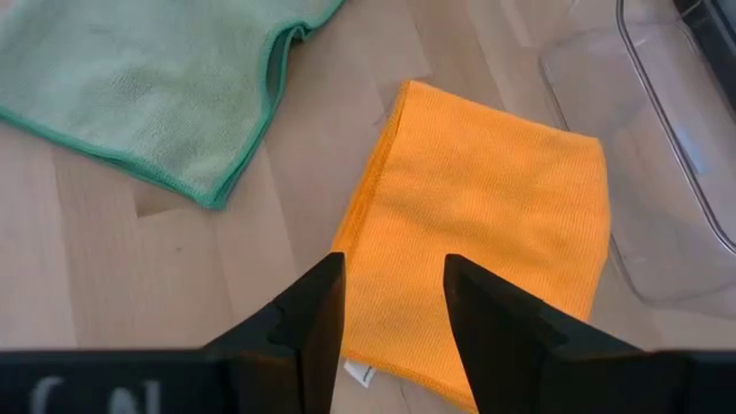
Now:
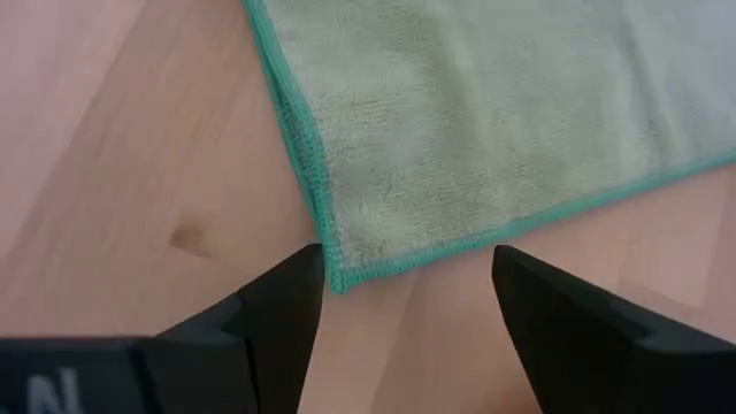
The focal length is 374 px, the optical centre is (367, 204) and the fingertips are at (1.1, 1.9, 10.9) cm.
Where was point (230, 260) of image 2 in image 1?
[172, 207]
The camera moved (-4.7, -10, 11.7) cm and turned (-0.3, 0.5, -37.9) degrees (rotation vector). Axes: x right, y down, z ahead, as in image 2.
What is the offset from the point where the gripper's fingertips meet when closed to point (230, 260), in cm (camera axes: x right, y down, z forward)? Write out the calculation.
Match in image 1: (172, 207)
Lens distortion: small
Corrected for the turn = (172, 207) rotated by (0.3, -0.5, 37.9) degrees = (208, 83)
Parallax in y = 83 − 260 = -177 px
Pixels from centre = 83 − 204 = -121 px
Depth = (focal length × move down − pixels from centre × move ahead) ÷ parallax = (374 × (-10) − (-121) × 11.7) ÷ (-177) = (-3740 − (-1415.7)) ÷ (-177) = -2324.3 ÷ (-177) = 13.1 cm
Right of the camera = (x − centre x) × depth ÷ focal length = (230 − 367) × 13.1 ÷ 374 = -4.8 cm
Down from the camera = (y − centre y) × depth ÷ focal length = (260 − 204) × 13.1 ÷ 374 = 2.0 cm
From the fingertips = (right, down, depth) − fingertips = (-4.8, 2.0, 13.1) − (1.1, 1.9, 10.9) = (-5.9, 0.1, 2.2) cm
Would the fingertips close on that exact spot? no
